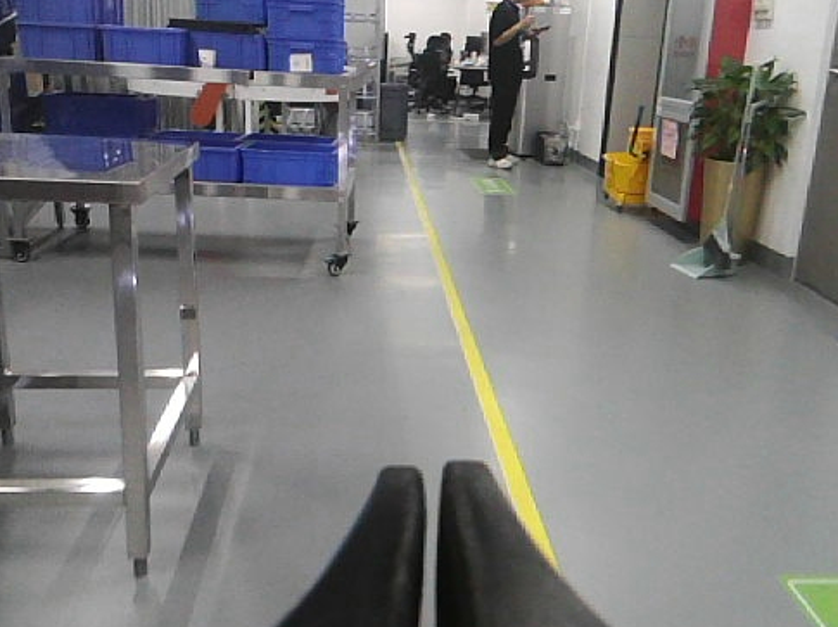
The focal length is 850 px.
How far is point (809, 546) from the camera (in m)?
1.896
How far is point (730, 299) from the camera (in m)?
3.782
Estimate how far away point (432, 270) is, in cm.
397.7
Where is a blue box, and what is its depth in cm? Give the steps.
Position in the image: (128, 44)
Endpoints: (102, 44), (188, 47)
Apparent span = √((188 - 102)² + (47 - 44)²) = 86 px
Physical span ≈ 37.3 cm
Depth = focal length × physical span / apparent span = 850 × 37.3 / 86 = 368.7 cm
